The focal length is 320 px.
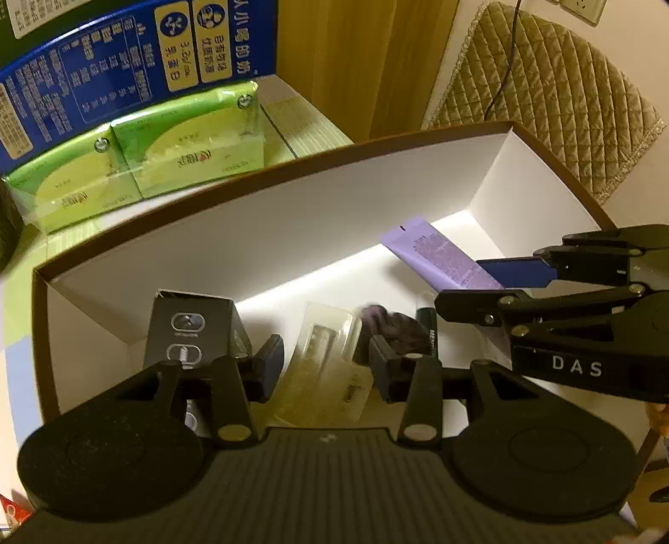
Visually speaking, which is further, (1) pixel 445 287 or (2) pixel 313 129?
(2) pixel 313 129

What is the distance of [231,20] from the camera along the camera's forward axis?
0.171 metres

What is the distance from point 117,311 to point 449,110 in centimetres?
69.7

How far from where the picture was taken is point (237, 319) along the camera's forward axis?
0.527 feet

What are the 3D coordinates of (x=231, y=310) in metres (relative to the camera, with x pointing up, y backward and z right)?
(-0.019, -0.147, -0.049)

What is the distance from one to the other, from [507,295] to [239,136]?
242mm

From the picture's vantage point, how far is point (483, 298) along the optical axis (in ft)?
0.463

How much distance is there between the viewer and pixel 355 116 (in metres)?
0.628

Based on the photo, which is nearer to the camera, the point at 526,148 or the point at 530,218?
the point at 526,148

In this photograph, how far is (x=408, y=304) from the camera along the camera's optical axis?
24.3cm

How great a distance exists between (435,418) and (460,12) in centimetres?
78.8

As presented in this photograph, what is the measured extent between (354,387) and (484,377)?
11.0 cm

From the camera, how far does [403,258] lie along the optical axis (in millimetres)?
177

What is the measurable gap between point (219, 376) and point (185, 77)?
9.01 inches

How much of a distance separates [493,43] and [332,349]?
625 mm

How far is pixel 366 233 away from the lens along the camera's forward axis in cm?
23.6

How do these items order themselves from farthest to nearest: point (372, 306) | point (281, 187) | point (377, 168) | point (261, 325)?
1. point (261, 325)
2. point (372, 306)
3. point (377, 168)
4. point (281, 187)

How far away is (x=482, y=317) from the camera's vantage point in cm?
14.5

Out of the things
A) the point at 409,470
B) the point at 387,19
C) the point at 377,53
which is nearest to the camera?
the point at 409,470

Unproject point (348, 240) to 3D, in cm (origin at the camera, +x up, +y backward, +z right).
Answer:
(2.3, -23.1, 1.0)

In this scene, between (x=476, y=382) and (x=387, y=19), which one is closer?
(x=476, y=382)

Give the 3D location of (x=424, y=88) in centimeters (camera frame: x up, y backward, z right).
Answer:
(45.1, -67.2, 22.4)

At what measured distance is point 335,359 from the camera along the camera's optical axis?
0.184 metres
